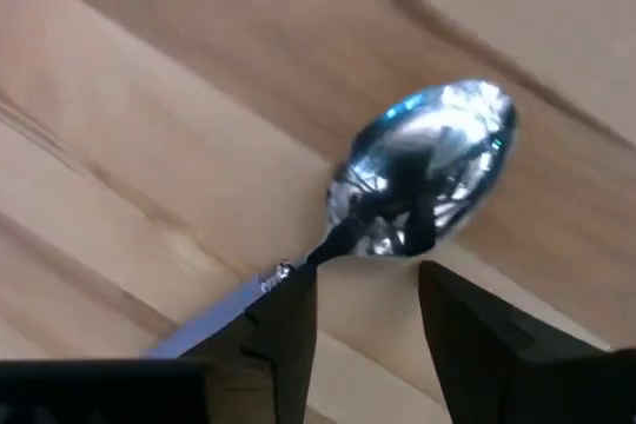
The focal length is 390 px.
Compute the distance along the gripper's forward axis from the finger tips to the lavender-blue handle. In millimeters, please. About 19 millimetres
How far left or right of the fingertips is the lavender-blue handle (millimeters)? Left: 55 millimetres
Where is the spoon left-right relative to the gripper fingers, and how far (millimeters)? Right: 8 millimetres
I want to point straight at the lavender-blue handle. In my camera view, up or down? Down
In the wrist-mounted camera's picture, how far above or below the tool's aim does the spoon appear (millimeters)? Up: 33 millimetres
